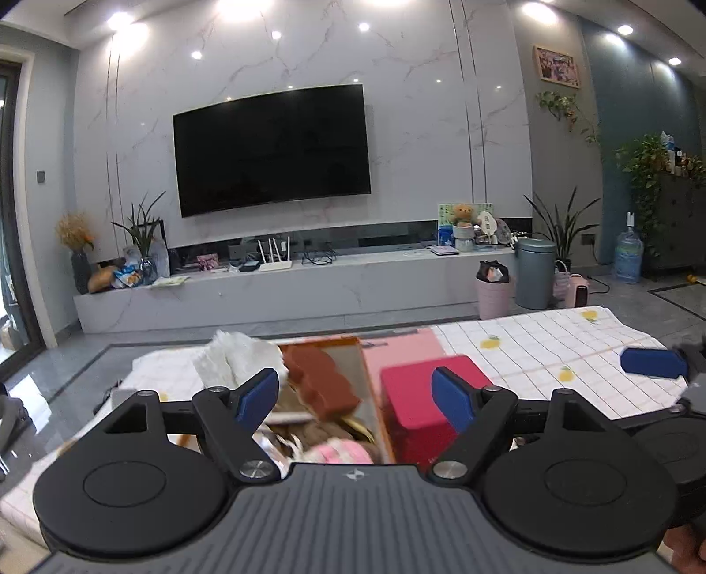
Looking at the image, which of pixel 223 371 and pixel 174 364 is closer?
pixel 223 371

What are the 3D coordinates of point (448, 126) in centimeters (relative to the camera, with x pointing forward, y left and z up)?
(183.1, -58.3, 105.7)

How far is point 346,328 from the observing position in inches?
68.89

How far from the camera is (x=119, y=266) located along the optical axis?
1.967m

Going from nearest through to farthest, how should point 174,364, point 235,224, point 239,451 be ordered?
point 239,451
point 174,364
point 235,224

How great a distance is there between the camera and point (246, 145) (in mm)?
1720

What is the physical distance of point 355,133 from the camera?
1.738m

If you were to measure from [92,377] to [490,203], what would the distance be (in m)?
2.626

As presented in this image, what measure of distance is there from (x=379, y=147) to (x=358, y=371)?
1703 millimetres

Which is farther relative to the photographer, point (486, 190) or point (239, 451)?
point (486, 190)

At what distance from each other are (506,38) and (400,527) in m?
2.635

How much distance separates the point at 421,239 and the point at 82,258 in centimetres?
243.5

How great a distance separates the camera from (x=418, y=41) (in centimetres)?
163.3

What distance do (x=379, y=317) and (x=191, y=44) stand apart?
2.214 meters

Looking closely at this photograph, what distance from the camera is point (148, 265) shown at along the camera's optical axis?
6.051 ft

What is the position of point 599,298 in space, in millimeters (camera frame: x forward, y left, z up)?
(1763, -1628, -32)

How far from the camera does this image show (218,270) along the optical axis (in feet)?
6.353

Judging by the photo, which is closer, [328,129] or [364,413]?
[364,413]

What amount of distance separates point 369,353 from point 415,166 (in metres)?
1.583

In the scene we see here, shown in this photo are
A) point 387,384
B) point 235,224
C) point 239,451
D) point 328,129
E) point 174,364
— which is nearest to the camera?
point 239,451

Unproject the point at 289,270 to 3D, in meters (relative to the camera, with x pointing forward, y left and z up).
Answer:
(1.813, 0.367, 0.128)

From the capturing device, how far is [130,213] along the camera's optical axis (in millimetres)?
1866

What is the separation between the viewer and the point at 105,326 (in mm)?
1836
